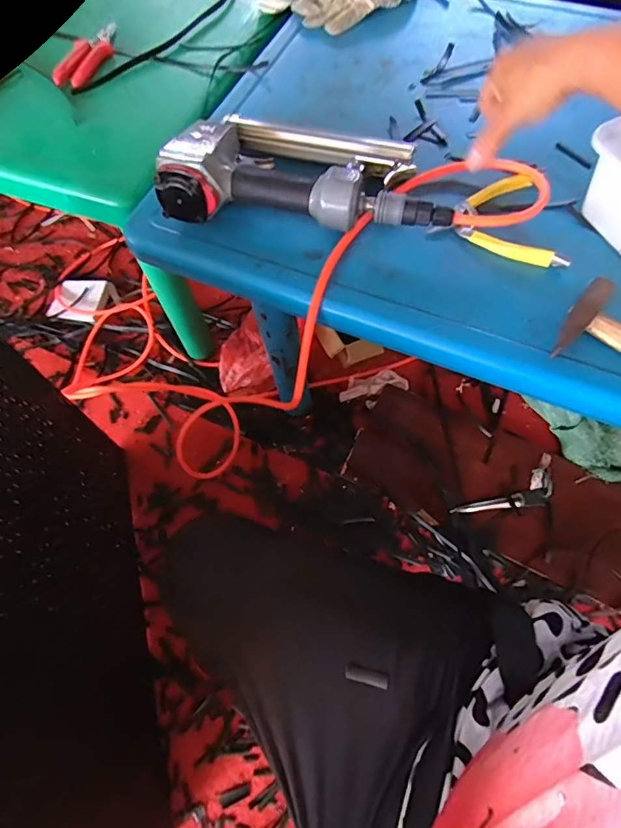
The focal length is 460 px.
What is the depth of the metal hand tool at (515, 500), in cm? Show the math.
Edges: (451, 513), (549, 455)
True size across the view ≈ 20.5 cm
Apparent size = √((549 - 451)² + (513 - 455)²) = 114 px
Distance from the camera = focal length × true size / apparent size = 460 × 20.5 / 114 = 82.7 cm
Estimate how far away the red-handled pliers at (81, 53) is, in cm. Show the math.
Edges: (115, 24), (59, 88)
True size across the view ≈ 11.8 cm
Apparent size = √((115 - 59)² + (88 - 24)²) = 85 px
Distance from the camera = focal length × true size / apparent size = 460 × 11.8 / 85 = 63.9 cm
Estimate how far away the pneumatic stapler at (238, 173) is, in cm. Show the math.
Edges: (154, 192), (453, 210)
True size across the view ≈ 30.6 cm
Apparent size = √((453 - 154)² + (210 - 192)²) = 300 px
Distance from the camera = focal length × true size / apparent size = 460 × 30.6 / 300 = 46.9 cm
